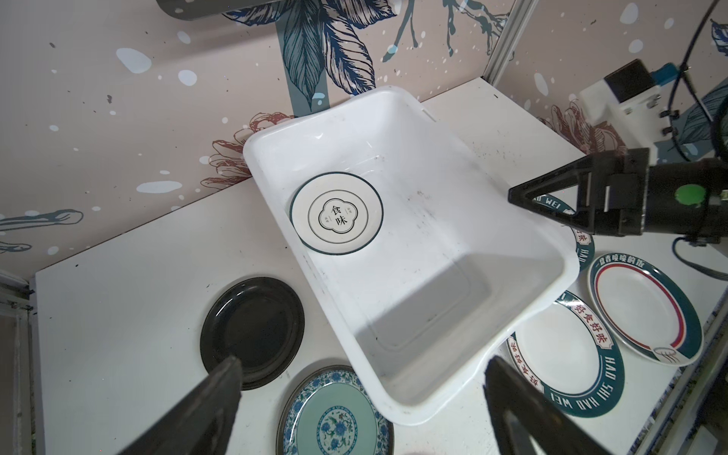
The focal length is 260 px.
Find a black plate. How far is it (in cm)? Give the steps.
Position in the image: (252, 331)
Edge pixels: (210, 309), (297, 352)
Size in pixels = √((297 − 210)² + (352 − 309)²) = 97 px
Physical size ≈ 15.0 cm
Depth = focal length × physical size / size in pixels = 260 × 15.0 / 97 = 40.2 cm
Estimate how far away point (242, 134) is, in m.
0.496
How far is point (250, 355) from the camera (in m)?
0.379
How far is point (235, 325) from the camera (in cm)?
39.7
